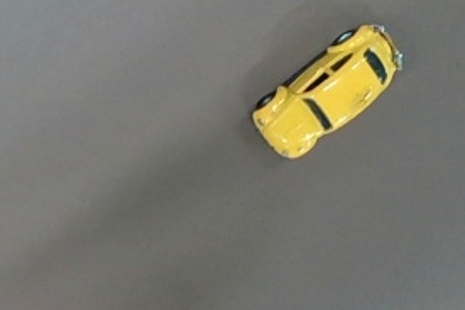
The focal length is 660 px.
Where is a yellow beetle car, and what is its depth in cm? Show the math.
Location: (344, 80)
Edges: (268, 140), (391, 40)
Apparent size = sqrt((391 - 268)**2 + (140 - 40)**2) = 159 px
True size ~ 10.8 cm
Distance from the camera = focal length * true size / apparent size = 660 * 10.8 / 159 = 44.8 cm
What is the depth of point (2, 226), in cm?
48.6
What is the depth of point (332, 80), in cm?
43.9
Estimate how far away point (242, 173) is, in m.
0.492
